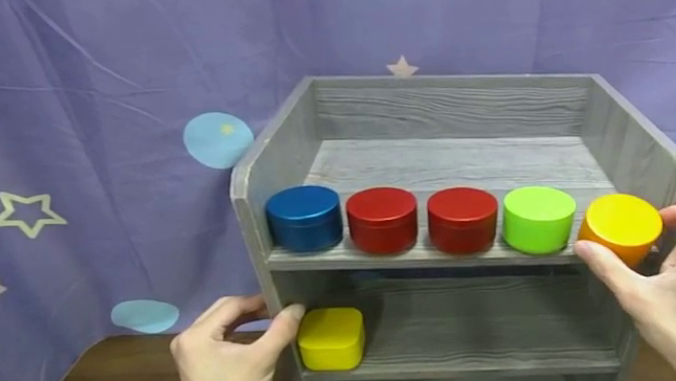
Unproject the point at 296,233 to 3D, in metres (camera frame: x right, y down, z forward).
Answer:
(-0.030, 0.035, 0.384)

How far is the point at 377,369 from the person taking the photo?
0.457 meters

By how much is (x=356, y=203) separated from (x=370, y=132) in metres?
0.225

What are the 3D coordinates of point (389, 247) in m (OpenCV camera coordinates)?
(0.038, 0.047, 0.374)

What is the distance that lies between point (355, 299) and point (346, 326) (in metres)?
0.098

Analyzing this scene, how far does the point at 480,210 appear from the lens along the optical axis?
0.359 m

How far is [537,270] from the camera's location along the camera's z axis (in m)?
0.547

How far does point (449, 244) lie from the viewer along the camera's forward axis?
0.368 meters

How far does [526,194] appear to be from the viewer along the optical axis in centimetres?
36.2

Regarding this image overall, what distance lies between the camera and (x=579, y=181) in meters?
0.452

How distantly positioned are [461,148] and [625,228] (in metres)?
0.260

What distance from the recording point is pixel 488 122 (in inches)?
22.18

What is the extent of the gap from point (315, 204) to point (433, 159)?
0.187 meters

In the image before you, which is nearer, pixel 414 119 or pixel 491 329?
pixel 491 329

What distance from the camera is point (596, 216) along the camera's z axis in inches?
12.65

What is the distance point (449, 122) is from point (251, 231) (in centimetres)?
29.8

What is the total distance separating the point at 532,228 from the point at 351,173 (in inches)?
8.42

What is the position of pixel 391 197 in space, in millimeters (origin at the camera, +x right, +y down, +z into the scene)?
(40, 5, 376)

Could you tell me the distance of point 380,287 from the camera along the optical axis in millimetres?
564
